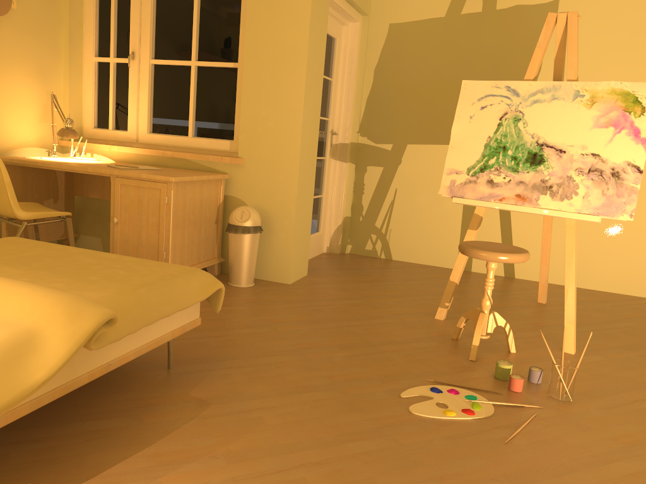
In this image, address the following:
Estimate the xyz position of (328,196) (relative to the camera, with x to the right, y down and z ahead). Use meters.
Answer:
(0.05, -0.41, 5.05)

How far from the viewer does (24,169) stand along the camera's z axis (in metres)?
3.89

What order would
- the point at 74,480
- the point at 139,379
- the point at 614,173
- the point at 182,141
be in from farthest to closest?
the point at 182,141 > the point at 614,173 > the point at 139,379 > the point at 74,480

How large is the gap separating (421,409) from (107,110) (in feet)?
11.4

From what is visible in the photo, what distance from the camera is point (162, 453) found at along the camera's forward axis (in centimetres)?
175

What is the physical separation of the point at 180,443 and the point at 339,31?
3831 mm

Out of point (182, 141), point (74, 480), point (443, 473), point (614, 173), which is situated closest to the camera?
point (74, 480)

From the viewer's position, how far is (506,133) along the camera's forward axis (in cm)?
322

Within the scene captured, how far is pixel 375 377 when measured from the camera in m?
2.46

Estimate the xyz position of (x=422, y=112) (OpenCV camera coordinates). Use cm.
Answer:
(86, -112, 482)

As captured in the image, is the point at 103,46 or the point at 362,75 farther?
the point at 362,75

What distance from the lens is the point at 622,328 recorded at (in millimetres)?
3547

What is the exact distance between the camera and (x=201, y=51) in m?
4.06

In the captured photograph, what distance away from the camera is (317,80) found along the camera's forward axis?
3.87m

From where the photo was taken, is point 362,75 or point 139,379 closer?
point 139,379

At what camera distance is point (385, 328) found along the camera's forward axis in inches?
123

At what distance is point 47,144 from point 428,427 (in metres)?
3.61

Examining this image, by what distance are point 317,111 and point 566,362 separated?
2376mm

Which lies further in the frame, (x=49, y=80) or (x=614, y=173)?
(x=49, y=80)

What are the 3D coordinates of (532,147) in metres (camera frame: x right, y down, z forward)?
(1.17, -0.53, 3.13)

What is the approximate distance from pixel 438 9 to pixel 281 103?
184 cm

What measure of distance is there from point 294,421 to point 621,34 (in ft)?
12.9

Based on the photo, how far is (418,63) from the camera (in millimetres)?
4776
